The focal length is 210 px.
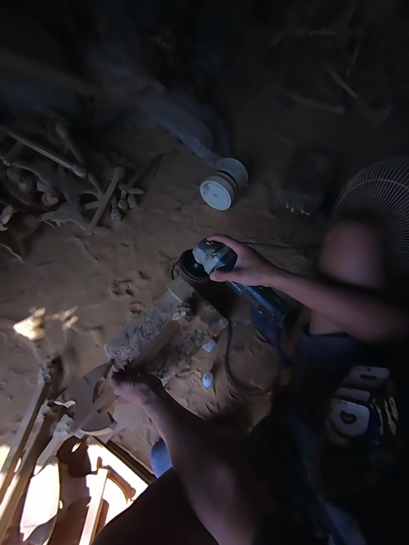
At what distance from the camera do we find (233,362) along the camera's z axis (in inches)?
29.21

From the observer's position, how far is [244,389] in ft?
2.285

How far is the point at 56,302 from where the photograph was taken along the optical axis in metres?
0.847

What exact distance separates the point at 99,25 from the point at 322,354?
1609 mm

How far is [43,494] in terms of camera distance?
50.1 cm

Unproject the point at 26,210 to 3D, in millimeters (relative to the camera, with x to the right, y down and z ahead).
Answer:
(-766, -265, 896)

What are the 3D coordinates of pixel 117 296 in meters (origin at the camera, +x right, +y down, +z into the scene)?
(-0.358, 0.098, 0.857)

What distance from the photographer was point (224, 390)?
697mm

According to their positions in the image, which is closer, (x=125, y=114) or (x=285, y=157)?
(x=125, y=114)

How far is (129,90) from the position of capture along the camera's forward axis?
3.454ft

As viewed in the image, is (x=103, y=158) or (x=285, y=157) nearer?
(x=103, y=158)

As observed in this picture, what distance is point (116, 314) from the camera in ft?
2.709

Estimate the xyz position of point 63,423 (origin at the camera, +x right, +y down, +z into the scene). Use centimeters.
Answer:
(-38.3, 41.1, 56.8)

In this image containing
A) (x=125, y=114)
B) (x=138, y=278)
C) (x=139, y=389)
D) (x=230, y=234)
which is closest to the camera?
(x=139, y=389)

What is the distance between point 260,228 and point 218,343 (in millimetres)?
593

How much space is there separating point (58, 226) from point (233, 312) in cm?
94.5

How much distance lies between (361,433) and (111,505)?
0.655 m

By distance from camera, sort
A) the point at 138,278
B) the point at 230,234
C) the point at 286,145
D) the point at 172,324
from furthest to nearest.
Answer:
the point at 286,145
the point at 230,234
the point at 138,278
the point at 172,324

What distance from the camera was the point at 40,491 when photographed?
0.502 metres

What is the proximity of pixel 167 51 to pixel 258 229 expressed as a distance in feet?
3.307

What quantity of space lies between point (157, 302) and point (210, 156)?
36.09 inches

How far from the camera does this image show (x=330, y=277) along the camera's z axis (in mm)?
437
